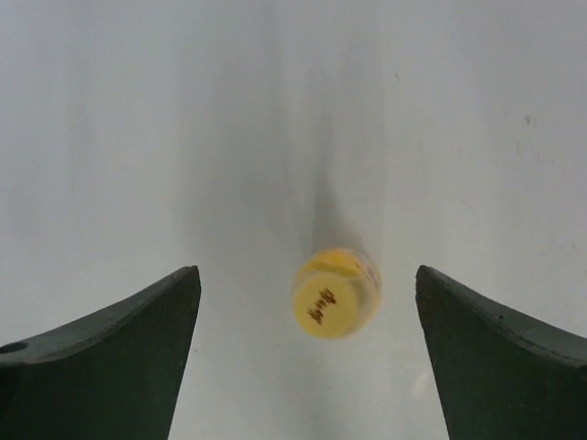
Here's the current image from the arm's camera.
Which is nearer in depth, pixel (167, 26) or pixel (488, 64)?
pixel (488, 64)
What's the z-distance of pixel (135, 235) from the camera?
around 17.3 inches
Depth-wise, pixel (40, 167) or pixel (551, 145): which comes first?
pixel (551, 145)
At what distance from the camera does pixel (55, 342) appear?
around 3.2 inches
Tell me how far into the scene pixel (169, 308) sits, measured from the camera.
around 4.7 inches
